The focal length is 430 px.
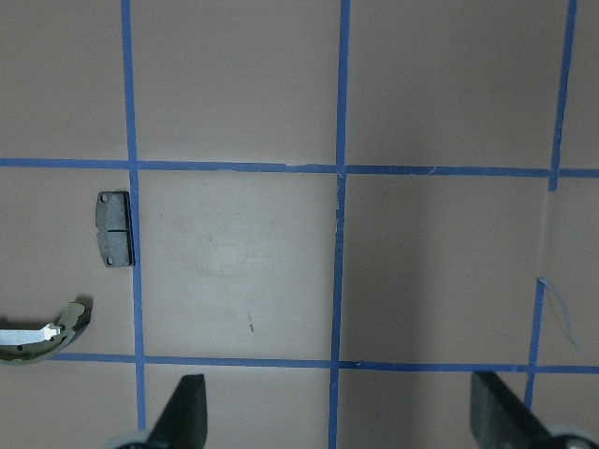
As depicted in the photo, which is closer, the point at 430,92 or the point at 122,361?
the point at 430,92

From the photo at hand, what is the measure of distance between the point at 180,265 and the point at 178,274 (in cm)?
1.2

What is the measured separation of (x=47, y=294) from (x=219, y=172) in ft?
0.850

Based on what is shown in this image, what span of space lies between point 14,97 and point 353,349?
0.490 metres

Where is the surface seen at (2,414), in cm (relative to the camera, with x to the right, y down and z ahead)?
(-38.2, 24.1, 55.0)

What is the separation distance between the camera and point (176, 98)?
0.487 metres

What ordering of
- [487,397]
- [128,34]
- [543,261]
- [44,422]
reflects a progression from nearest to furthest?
[487,397]
[128,34]
[543,261]
[44,422]

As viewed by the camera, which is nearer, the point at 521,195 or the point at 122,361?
the point at 521,195

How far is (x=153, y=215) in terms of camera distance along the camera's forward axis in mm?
508

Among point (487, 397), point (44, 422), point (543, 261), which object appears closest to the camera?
point (487, 397)

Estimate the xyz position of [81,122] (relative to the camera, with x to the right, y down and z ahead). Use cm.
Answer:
(-25.0, -11.8, 49.3)

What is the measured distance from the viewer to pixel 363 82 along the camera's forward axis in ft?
1.577

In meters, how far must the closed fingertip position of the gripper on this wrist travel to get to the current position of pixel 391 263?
0.364

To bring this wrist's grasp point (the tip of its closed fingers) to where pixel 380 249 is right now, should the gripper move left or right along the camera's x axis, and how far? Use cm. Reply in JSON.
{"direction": "right", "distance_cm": 8.0}

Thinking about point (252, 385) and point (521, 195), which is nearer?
point (521, 195)

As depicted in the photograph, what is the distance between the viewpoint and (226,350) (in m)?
0.532

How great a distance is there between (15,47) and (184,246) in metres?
0.289

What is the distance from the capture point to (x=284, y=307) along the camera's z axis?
523 millimetres

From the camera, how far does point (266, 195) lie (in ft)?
1.646

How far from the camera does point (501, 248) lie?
1.664 ft

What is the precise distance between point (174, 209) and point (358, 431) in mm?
358

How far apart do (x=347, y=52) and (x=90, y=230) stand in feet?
1.180

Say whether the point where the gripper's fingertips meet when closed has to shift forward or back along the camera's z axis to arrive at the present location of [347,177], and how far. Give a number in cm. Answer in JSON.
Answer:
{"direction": "forward", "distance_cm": 33.7}

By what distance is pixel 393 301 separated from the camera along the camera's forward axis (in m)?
0.519

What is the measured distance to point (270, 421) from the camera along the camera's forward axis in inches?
21.49

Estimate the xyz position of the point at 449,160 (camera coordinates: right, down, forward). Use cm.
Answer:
(16.8, -7.5, 49.3)

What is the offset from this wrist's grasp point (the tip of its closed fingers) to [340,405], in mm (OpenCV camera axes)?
(35, 166, 381)
